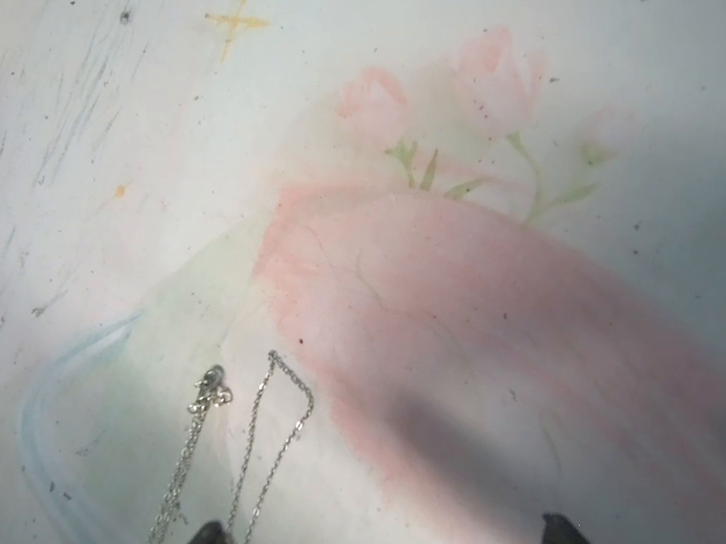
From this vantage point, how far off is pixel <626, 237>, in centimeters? 10.9 centimeters.
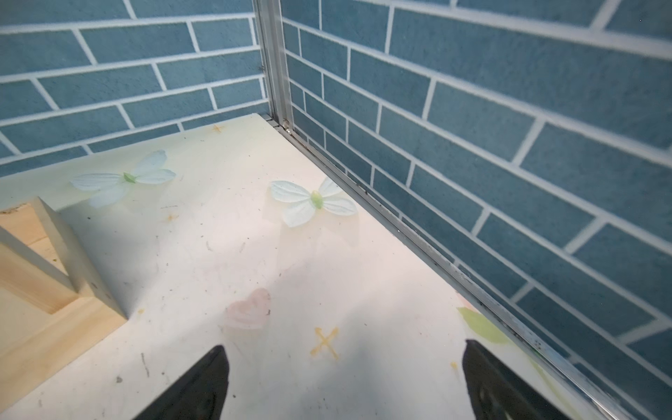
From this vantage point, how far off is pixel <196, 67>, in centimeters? 35.8 centimeters.
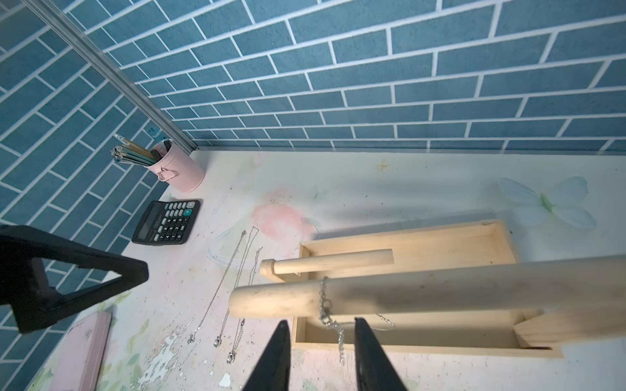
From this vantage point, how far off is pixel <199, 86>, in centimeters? 54.3 centimeters.
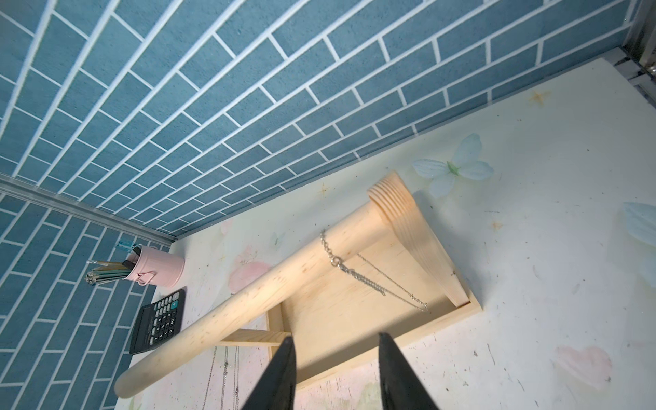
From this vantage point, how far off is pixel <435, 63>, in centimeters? 34.7 centimeters.
